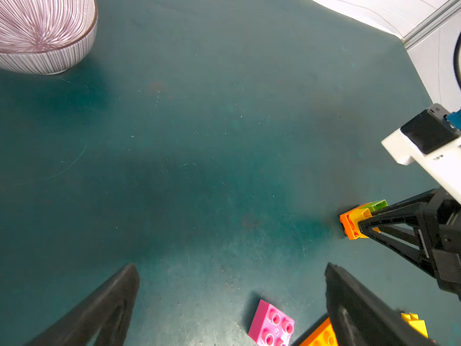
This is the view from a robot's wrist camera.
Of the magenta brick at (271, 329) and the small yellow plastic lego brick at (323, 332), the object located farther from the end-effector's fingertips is the small yellow plastic lego brick.
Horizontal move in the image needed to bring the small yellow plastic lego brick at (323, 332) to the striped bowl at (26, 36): left.
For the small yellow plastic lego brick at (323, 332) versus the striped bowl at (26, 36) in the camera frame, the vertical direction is down.
